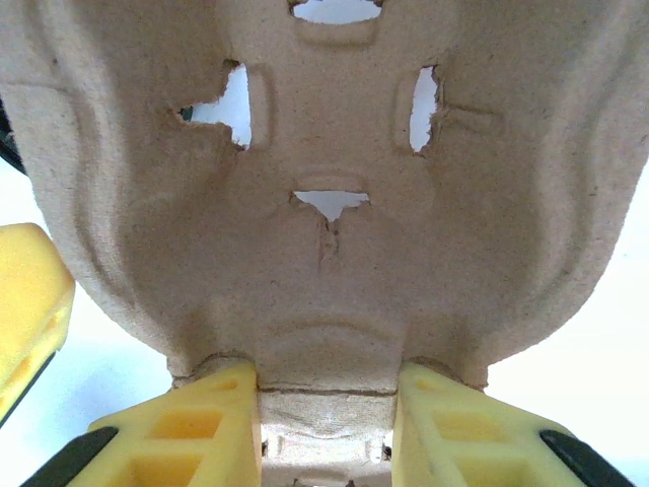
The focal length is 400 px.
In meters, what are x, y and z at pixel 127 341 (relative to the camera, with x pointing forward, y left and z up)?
(0.189, 0.093, -0.047)

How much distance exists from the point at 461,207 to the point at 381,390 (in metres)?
0.045

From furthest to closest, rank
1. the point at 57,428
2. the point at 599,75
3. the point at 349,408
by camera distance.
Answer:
the point at 57,428
the point at 349,408
the point at 599,75

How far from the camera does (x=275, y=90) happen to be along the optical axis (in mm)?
102

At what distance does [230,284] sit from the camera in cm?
9.1

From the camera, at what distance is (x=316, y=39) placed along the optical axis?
0.315ft

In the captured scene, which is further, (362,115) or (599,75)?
(362,115)

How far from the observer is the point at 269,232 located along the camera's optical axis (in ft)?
0.340

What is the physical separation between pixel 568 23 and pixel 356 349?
0.067 m

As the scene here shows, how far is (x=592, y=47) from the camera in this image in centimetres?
6.0

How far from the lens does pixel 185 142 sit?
0.288ft

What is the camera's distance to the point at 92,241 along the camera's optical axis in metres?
0.076

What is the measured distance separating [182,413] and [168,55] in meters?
0.069

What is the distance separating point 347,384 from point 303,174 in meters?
0.056

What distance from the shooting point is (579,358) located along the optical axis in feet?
0.505

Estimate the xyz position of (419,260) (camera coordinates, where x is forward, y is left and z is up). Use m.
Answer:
(0.095, -0.023, -0.004)

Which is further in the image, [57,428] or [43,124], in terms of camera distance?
[57,428]

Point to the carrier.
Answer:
(325, 203)
